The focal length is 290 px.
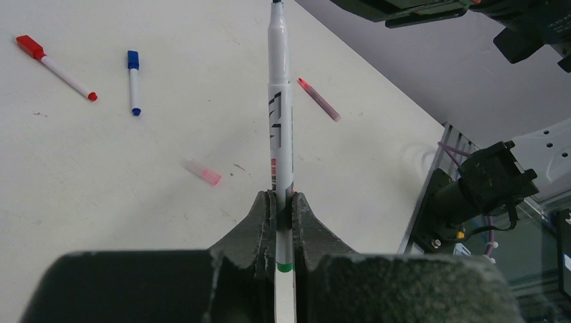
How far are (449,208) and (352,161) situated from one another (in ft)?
0.560

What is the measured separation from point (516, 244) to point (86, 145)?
708 mm

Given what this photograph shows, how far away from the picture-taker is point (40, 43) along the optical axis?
338 mm

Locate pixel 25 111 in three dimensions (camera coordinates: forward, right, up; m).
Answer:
(0.287, -0.263, 0.053)

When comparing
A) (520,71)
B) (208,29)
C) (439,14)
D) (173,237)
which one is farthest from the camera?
(520,71)

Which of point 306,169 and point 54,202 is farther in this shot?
point 306,169

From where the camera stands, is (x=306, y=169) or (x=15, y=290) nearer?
(x=15, y=290)

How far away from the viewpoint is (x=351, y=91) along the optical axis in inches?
23.24

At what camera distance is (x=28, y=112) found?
28.8 cm

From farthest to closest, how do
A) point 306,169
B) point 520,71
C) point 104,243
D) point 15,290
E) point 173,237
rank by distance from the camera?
point 520,71 > point 306,169 > point 173,237 > point 104,243 > point 15,290

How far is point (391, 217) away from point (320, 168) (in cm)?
12.9

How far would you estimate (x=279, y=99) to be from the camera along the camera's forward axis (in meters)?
0.128

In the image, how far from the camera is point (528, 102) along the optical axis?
622 mm

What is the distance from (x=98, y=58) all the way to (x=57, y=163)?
0.522 ft

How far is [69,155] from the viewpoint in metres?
0.282

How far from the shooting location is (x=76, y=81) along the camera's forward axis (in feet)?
1.056

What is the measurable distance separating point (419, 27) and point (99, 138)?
0.662 meters

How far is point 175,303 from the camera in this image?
1.36 inches

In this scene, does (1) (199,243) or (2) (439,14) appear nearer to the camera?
(2) (439,14)

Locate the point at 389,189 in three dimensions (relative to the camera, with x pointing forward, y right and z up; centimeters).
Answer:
(47.1, 16.1, -4.0)

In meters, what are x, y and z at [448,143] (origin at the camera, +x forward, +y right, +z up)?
(0.660, 0.361, 0.047)

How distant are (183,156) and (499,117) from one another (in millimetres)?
692

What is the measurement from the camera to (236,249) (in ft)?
0.266
